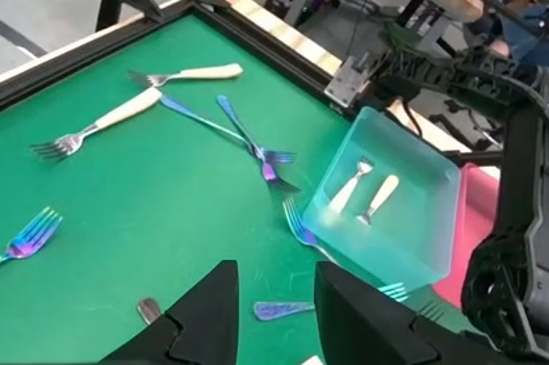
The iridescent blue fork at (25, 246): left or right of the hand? left
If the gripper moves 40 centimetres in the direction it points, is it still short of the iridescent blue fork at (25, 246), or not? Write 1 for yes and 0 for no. 0
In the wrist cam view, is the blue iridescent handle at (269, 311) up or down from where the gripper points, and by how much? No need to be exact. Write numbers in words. twenty centimetres down
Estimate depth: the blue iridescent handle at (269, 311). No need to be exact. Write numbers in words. forty-five centimetres
